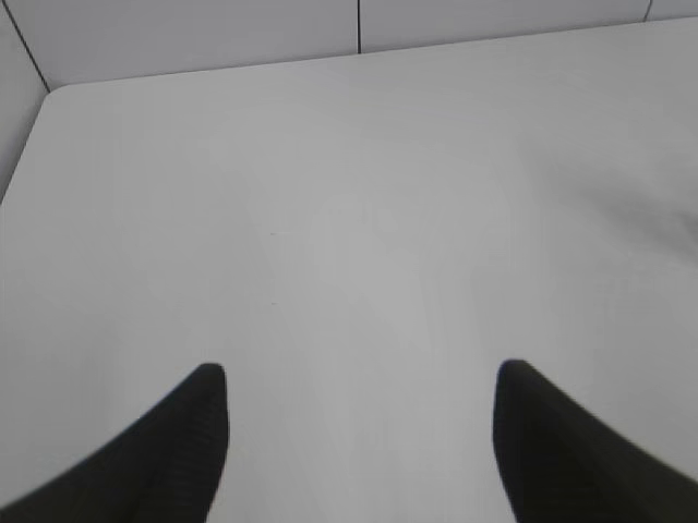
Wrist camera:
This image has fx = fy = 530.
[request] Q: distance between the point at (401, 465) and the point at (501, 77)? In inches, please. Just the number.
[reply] 18.7
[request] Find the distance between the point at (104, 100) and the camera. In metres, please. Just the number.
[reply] 0.645
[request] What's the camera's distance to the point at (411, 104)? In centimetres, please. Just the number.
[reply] 61.1
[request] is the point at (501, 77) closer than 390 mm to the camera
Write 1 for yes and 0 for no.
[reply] 0
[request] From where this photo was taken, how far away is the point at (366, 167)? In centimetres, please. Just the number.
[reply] 53.9
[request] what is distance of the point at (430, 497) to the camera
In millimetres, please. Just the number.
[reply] 321
